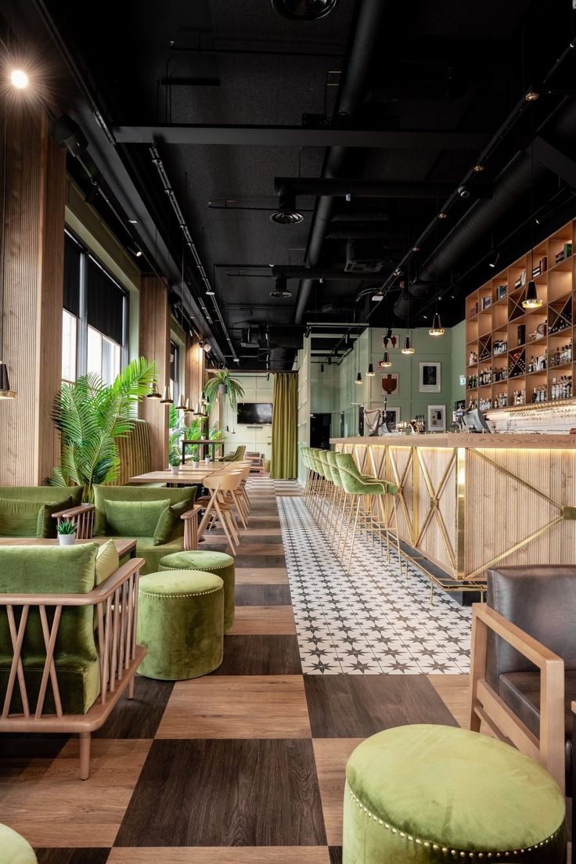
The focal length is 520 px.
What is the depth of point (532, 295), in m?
5.180
